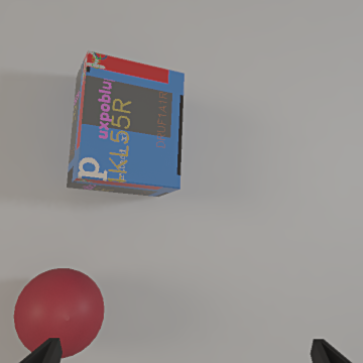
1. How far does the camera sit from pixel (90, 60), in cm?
21.8 centimeters
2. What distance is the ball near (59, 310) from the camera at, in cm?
18.6 centimeters
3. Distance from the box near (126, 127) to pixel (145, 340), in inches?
4.9 inches
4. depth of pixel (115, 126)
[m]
0.217 meters
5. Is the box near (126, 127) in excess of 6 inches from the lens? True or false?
true
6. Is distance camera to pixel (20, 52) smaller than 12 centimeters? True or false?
false
